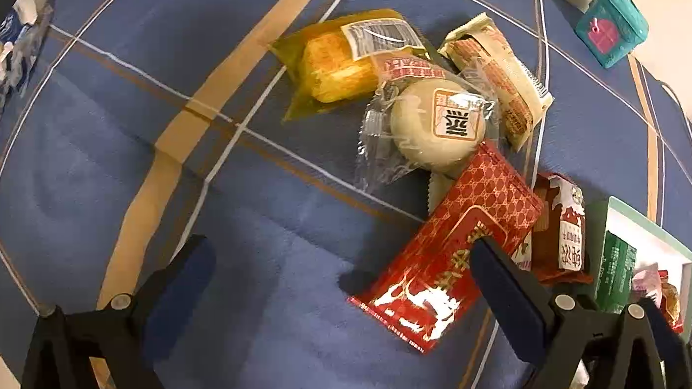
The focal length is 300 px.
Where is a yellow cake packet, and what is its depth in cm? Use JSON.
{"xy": [326, 57], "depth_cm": 16.2}
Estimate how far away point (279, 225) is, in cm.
16.4
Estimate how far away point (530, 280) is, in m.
0.074
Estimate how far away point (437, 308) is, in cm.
13.7
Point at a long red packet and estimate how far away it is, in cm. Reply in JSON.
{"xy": [424, 289], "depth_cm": 13.8}
